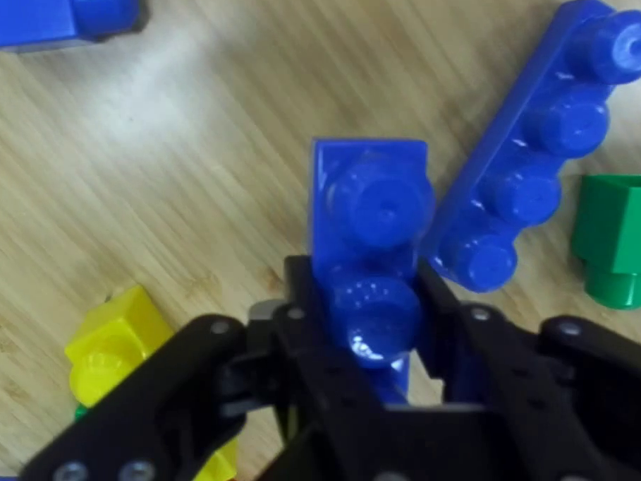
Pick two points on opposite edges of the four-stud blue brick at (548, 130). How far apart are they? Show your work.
Physical size ≈ 11.7 cm
Edges: (457, 281), (621, 11)
Apparent size = √((621 - 457)² + (281 - 11)²) = 316 px
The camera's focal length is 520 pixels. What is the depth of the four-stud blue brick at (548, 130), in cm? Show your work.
Distance = focal length · physical size / apparent size = 520 · 11.7 / 316 = 19.3 cm
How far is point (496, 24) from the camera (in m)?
0.223
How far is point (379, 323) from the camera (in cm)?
13.5
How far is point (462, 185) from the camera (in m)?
0.230
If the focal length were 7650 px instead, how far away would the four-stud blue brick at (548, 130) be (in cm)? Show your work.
Distance = focal length · physical size / apparent size = 7650 · 11.7 / 316 = 283.2 cm
